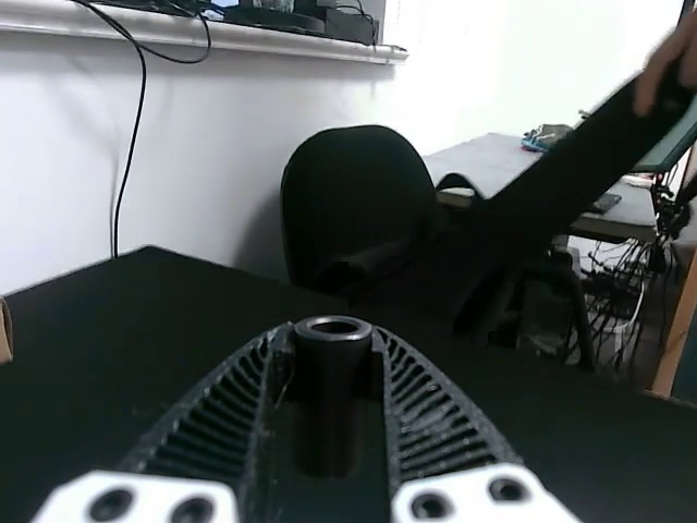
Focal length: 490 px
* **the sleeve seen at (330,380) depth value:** 12.1 cm
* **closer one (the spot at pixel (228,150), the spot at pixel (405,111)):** the spot at pixel (228,150)
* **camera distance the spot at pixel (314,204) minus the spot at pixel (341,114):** -30.7 cm
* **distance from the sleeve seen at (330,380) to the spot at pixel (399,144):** 96.4 cm
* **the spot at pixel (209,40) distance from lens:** 63.8 cm
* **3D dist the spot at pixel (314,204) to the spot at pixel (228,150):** 15.8 cm
